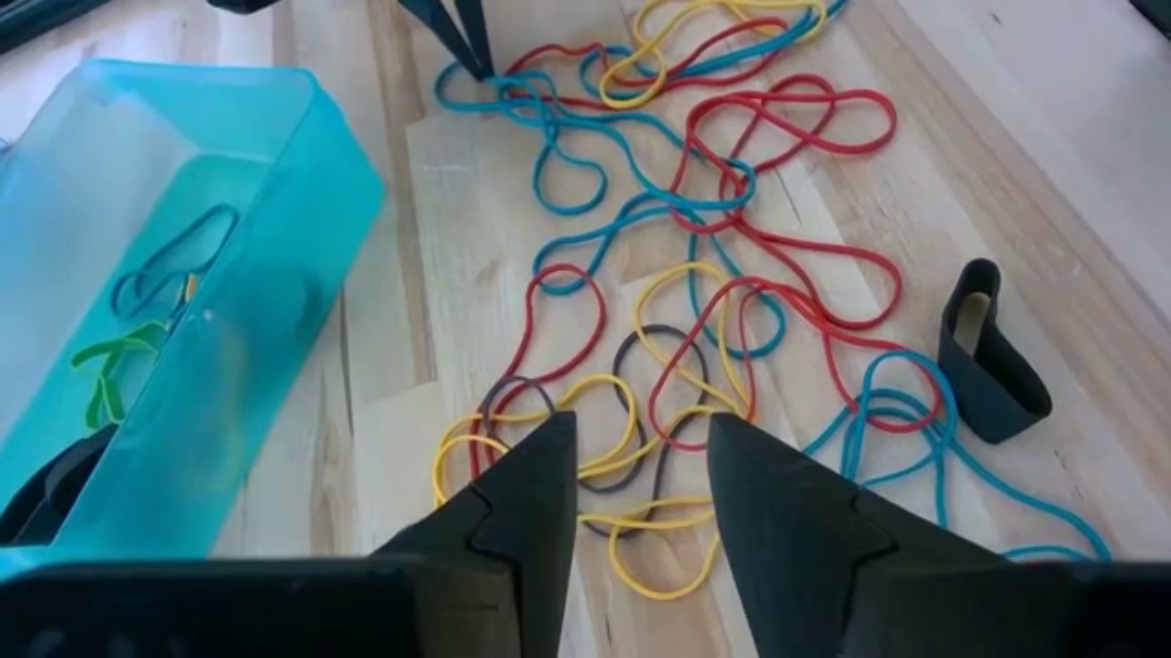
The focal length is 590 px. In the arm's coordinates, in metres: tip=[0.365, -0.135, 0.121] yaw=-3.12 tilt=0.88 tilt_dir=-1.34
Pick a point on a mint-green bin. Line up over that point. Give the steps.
Mint-green bin: pixel (156, 143)
Going straight down, the gripper lands at: (697, 539)
Gap right in the image ≈ -0.308 m
Gap up in the image ≈ 0.242 m
Image right, in the arm's axes = (cos(yaw), sin(yaw)) = (cos(-3.12), sin(-3.12)) = (-1.000, -0.022)
Image up, in the arm's axes = (-sin(yaw), cos(yaw)) = (0.022, -1.000)
Move = gap right * image right + gap up * image up = -0.308 * (-1.000, -0.022) + 0.242 * (0.022, -1.000) = (0.313, -0.235) m
Goal = tip + move = (0.365, -0.135) + (0.313, -0.235) = (0.678, -0.370) m
Distance to move = sqrt(0.313^2 + (-0.235)^2) = 0.391 m
Lined up before the move (within 0.02 m)? 0.391 >= 0.02, so no
